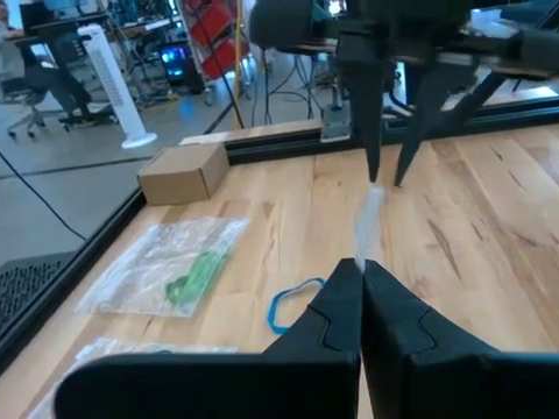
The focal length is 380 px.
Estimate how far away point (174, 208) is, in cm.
56.6
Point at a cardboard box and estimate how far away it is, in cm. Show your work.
Location: (179, 179)
Endpoints: (138, 182), (228, 167)
Size in the image = √((228 - 138)² + (182 - 167)²) = 91 px
True size ≈ 13.8 cm
Distance from the camera = focal length · true size / size in the image = 380 · 13.8 / 91 = 57.6 cm
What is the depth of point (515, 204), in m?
0.44
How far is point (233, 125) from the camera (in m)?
3.22
